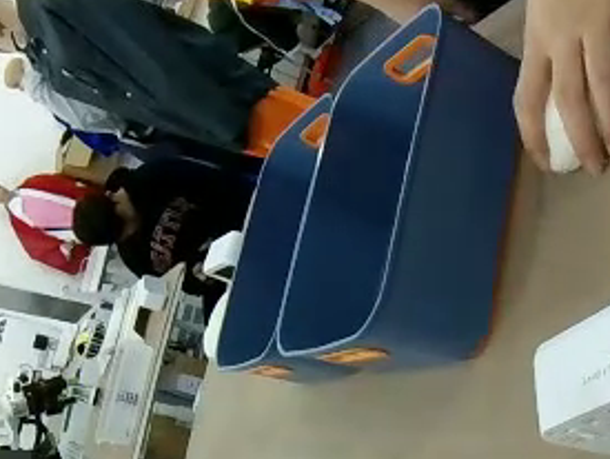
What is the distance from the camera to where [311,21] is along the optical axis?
14.647 feet

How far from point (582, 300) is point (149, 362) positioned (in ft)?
7.433

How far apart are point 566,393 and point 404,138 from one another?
480mm

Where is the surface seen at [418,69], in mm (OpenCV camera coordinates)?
(101, -148, 727)

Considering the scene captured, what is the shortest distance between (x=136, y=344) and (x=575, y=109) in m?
2.346

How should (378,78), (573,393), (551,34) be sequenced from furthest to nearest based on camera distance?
(378,78)
(551,34)
(573,393)

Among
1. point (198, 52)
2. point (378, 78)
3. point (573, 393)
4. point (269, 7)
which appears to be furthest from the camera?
point (269, 7)

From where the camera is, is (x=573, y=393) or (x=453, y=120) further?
(x=453, y=120)

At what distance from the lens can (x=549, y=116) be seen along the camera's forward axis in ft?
1.744

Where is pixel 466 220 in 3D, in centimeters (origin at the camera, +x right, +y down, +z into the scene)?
(11.8, -0.8, 58.2)

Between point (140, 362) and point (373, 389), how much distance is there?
2.042m

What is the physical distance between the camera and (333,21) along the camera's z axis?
439.1 centimetres

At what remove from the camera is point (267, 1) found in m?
4.299

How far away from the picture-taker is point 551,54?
1.687 ft

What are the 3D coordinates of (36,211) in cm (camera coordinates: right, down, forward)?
(-188.4, -16.2, 546.5)

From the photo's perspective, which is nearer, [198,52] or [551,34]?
[551,34]

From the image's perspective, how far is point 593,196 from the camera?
1.683 ft

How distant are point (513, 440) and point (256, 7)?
4131 mm

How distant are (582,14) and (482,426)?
0.960ft

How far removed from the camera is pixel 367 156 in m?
0.792

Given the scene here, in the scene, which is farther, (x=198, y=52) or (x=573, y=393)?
(x=198, y=52)

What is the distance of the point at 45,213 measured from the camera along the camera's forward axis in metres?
5.487

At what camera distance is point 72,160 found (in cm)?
565.9
